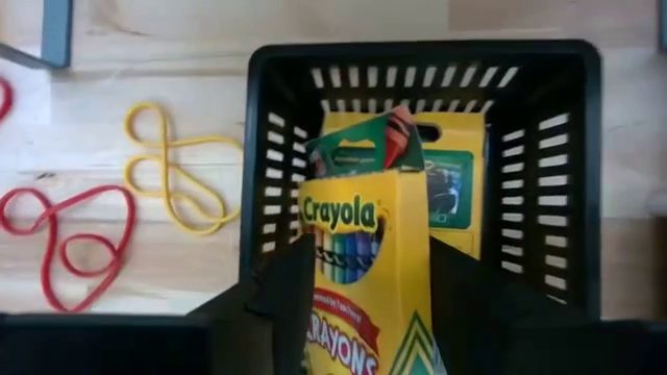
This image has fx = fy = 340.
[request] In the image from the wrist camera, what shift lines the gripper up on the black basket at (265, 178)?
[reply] 35 mm left and 16 mm up, roughly.
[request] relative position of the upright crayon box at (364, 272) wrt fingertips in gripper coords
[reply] 1 mm left, 8 mm down and 3 mm back, gripper frame.
